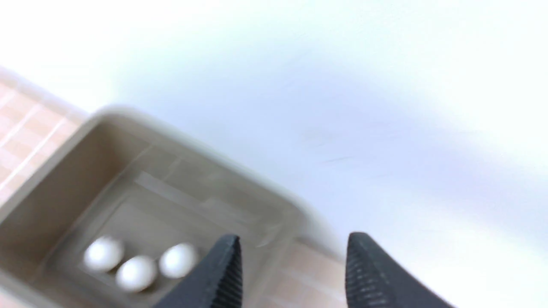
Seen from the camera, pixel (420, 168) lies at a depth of 12.8 inches.
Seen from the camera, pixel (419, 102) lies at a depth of 10.8 inches.
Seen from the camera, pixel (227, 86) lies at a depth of 14.2 inches.
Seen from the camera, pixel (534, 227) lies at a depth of 12.4 inches.
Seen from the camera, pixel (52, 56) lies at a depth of 19.1 inches.
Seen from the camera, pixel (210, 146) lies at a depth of 18.5 inches.
